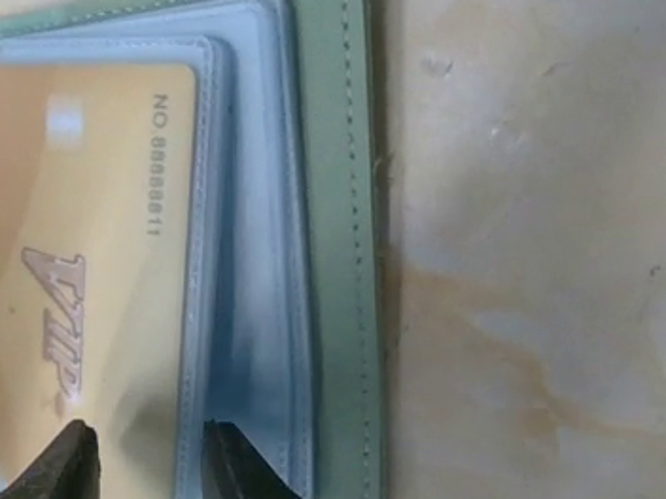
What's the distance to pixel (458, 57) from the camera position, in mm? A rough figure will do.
139 millimeters.
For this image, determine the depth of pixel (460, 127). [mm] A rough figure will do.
141 millimeters.
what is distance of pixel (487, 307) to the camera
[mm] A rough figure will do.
143 millimeters.
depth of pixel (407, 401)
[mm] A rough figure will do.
150 millimeters.
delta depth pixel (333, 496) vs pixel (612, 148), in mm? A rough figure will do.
22 millimeters.
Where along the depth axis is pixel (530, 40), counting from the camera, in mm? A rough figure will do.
135 millimeters.
